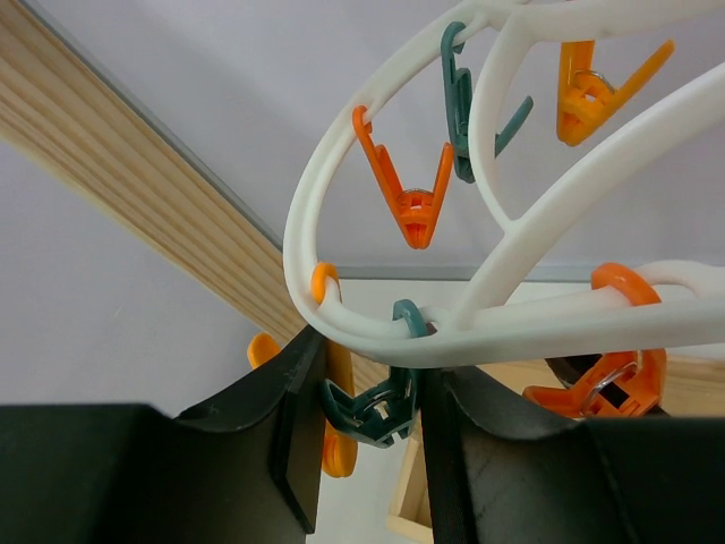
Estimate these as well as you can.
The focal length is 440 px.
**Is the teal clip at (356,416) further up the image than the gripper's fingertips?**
no

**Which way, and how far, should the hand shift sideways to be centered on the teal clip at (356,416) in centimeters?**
left: 0.4 cm

